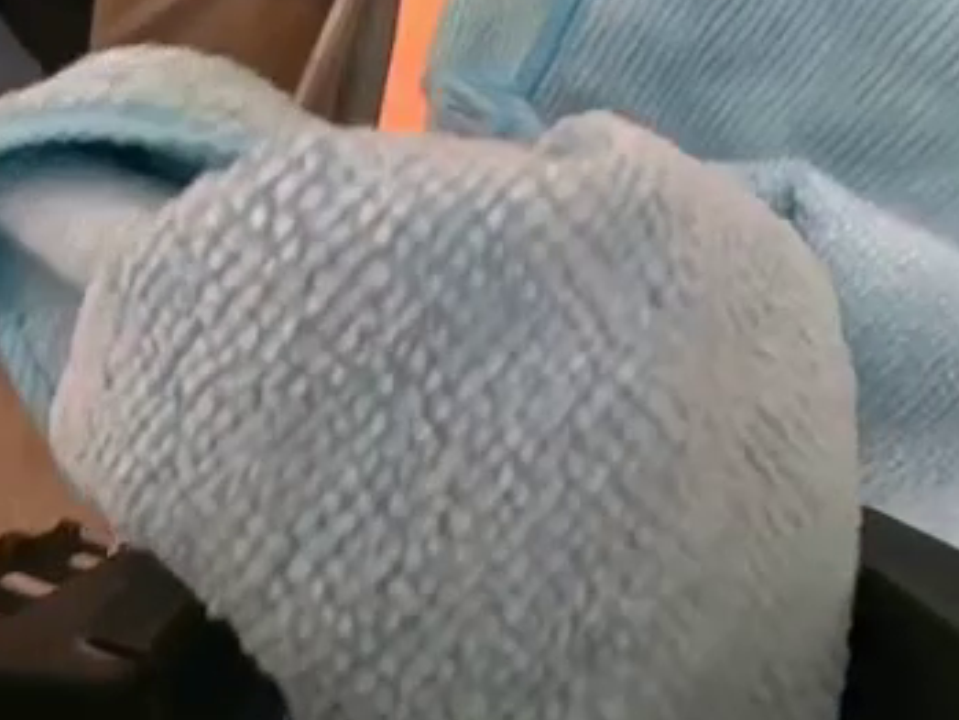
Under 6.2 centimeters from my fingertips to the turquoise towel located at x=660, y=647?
yes
